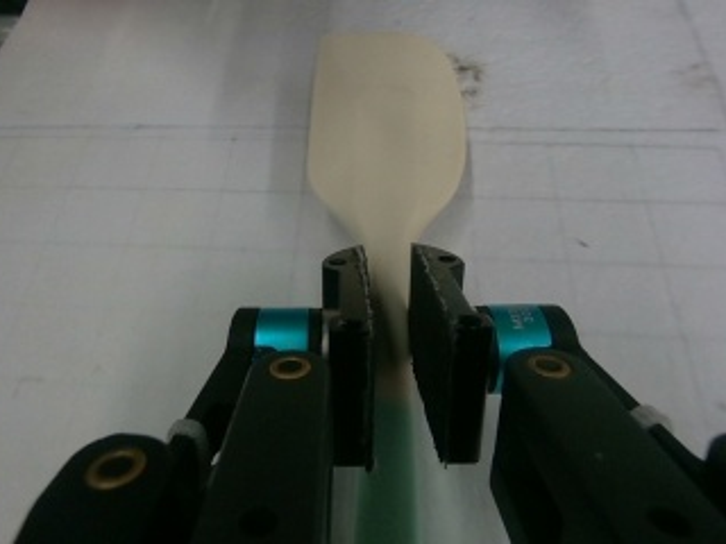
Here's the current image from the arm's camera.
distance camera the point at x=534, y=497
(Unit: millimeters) The camera is 64 millimeters from the point at x=534, y=497.
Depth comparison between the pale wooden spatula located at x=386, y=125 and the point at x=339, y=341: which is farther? The pale wooden spatula located at x=386, y=125 lies farther out.
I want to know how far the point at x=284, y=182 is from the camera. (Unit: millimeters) 141 millimeters from the camera.
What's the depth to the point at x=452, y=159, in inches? It's about 5.1 inches away.
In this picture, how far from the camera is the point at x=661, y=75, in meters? Around 0.159 meters.
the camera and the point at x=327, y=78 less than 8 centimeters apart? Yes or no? No
